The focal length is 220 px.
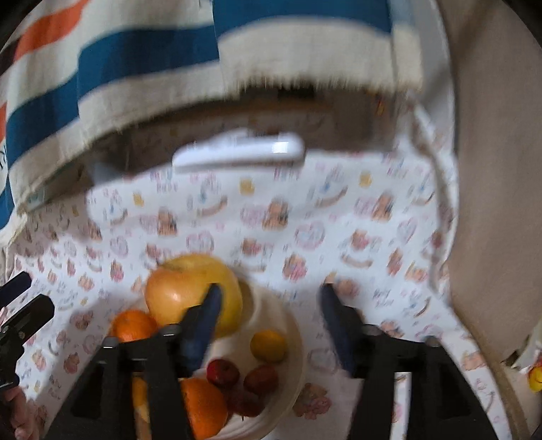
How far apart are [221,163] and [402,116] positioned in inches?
10.11

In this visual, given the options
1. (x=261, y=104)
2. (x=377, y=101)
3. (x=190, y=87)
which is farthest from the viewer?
(x=261, y=104)

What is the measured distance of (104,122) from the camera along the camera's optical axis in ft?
0.469

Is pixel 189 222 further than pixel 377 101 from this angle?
Yes

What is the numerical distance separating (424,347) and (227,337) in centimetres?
17.3

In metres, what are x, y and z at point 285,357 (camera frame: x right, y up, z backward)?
(0.012, -0.112, -0.152)

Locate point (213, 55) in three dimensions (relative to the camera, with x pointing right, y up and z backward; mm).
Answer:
(-69, 202, -202)

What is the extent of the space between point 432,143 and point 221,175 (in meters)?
0.256

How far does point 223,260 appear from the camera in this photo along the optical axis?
0.865ft

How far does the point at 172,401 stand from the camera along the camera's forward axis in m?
0.040

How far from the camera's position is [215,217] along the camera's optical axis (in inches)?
9.51

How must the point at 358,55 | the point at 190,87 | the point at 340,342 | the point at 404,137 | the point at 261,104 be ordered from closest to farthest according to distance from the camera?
1. the point at 340,342
2. the point at 358,55
3. the point at 190,87
4. the point at 404,137
5. the point at 261,104

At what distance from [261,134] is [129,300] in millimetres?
304

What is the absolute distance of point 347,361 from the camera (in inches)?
2.70

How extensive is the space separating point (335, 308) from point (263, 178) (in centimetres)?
16.0

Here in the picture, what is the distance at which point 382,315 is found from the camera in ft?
0.744

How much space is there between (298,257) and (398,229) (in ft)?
0.440

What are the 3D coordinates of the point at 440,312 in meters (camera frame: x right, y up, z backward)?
(0.216, -0.114, -0.195)

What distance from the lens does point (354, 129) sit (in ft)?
0.768

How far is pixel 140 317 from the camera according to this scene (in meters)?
0.162

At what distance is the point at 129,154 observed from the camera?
0.844 feet

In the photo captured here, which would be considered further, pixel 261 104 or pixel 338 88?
pixel 261 104

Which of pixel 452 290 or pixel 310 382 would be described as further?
pixel 452 290
